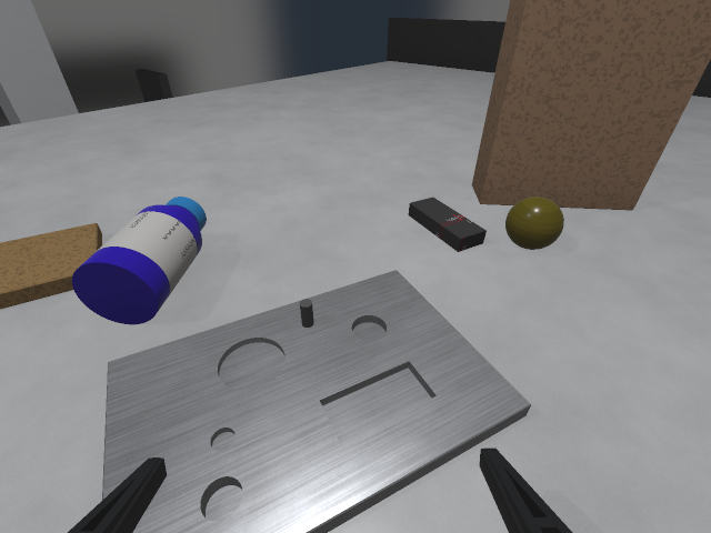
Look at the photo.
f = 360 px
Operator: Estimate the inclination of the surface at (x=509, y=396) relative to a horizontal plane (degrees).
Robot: 0
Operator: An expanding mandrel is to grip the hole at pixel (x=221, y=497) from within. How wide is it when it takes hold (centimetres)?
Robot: 1.5
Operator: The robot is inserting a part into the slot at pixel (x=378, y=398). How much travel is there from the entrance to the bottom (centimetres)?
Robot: 0.5
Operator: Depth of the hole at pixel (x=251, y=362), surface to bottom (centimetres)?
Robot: 0.4
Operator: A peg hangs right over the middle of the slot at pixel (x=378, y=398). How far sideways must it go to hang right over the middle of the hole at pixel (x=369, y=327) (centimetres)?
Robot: 4.4
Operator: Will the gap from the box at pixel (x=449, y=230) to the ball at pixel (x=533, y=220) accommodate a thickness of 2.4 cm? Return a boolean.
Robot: false
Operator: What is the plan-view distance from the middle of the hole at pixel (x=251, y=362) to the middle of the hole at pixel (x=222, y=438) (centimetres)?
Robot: 3.9
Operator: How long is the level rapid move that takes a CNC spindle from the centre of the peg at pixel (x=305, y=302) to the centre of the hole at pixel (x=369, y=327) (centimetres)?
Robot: 3.4
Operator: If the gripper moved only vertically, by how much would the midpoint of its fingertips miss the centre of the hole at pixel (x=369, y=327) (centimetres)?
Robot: 9.0
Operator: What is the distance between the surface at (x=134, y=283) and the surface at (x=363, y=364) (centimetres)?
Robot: 13.0
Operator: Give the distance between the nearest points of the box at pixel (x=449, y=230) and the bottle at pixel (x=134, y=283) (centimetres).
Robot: 16.7
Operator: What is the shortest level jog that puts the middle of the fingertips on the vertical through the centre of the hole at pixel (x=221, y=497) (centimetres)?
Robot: 3.9
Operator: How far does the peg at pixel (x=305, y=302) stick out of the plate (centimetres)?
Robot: 1.5
